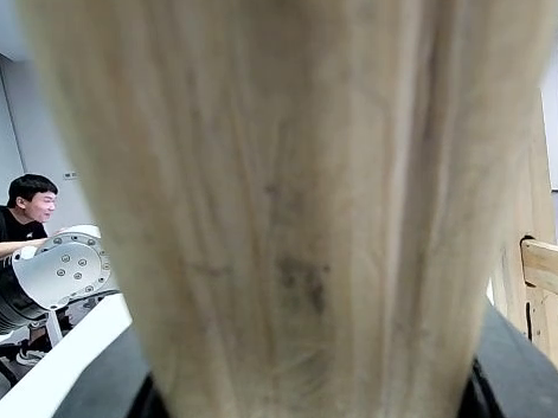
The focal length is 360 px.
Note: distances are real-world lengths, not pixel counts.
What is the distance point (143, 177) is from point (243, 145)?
0.013 meters

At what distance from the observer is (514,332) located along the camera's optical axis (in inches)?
2.44

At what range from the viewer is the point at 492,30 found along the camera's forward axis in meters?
0.040

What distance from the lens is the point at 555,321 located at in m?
0.223

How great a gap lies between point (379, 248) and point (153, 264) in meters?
0.031

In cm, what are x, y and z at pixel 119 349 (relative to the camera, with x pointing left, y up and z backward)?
(2.9, -2.6, -6.8)

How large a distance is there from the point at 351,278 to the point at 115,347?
4.8 cm

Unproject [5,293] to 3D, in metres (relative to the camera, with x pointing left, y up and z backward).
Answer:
(0.221, -0.069, -0.310)

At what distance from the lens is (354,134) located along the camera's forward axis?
0.044 metres

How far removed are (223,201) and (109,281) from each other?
12.85 inches

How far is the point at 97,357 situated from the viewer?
0.067 metres

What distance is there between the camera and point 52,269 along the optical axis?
0.319m

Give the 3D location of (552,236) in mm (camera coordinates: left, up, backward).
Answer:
(-183, -18, -225)

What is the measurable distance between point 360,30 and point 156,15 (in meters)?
0.022

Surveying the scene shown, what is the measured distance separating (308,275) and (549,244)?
0.242 m

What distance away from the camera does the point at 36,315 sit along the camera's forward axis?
32.4cm

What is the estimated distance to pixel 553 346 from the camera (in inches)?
8.78

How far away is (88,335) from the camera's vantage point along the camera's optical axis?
1.898 feet
